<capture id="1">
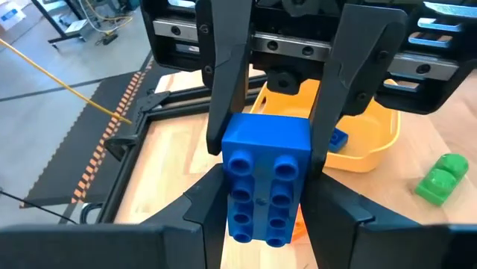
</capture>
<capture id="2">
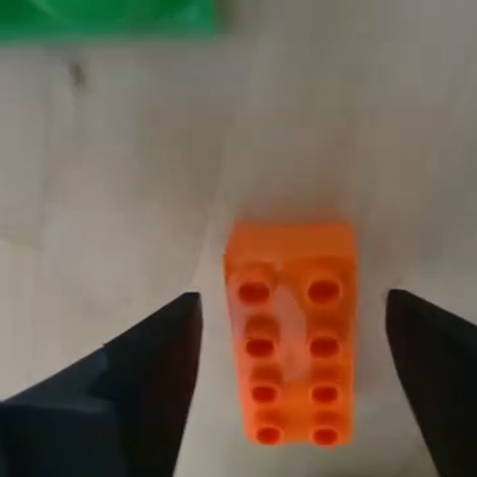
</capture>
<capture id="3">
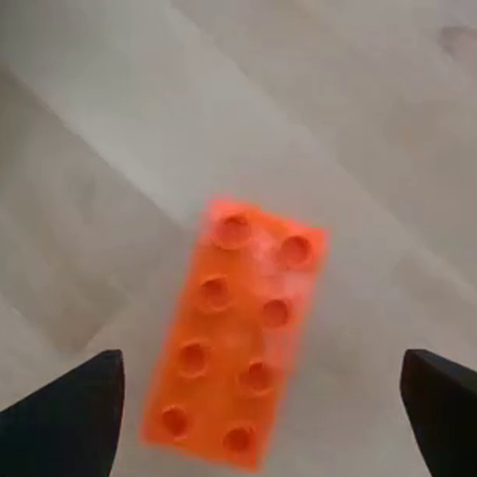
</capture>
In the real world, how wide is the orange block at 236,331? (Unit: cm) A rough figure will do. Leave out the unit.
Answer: 3
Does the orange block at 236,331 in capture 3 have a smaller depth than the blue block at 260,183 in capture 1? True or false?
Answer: False
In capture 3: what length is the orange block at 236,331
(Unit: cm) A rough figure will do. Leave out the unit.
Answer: 6
